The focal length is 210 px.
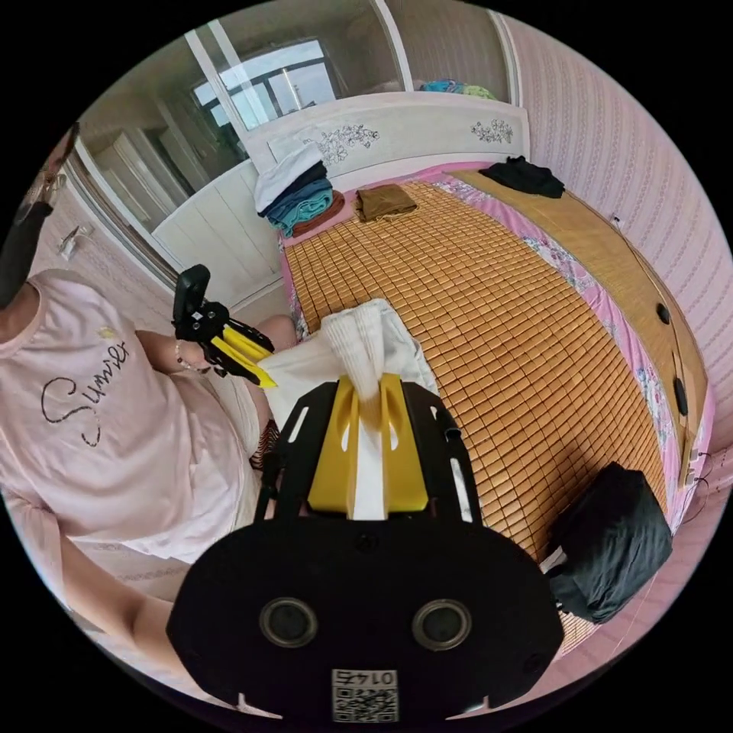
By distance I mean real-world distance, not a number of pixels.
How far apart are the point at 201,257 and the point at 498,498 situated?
6.145 ft

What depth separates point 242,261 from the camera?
4.083 ft

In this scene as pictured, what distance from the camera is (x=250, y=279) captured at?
140.6cm

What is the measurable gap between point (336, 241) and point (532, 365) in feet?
2.553

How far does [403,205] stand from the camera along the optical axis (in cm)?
69.9

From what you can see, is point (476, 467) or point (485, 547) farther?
point (476, 467)

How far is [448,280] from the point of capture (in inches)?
22.08

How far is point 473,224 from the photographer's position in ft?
2.129

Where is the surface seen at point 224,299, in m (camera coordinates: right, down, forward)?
(-1.183, -0.620, 1.458)

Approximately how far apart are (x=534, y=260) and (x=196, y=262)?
184.5 cm

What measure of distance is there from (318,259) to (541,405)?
0.819 meters

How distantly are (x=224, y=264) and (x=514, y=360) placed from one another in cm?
173.1

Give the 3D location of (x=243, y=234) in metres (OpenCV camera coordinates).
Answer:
(-0.813, -0.913, 1.073)

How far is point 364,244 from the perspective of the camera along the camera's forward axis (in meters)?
0.687

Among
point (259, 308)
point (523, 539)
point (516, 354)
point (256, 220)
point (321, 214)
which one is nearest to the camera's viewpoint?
point (523, 539)

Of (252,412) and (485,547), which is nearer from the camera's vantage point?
(485,547)

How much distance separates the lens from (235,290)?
4.715 feet

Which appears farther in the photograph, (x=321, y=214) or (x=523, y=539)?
(x=321, y=214)

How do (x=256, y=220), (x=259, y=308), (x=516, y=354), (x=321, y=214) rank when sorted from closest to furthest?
(x=516, y=354) → (x=321, y=214) → (x=256, y=220) → (x=259, y=308)

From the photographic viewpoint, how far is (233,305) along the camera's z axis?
5.088ft

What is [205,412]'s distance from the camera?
0.339 meters

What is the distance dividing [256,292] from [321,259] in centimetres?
115.9

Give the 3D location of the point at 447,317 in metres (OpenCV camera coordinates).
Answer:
(0.202, -0.149, 0.516)
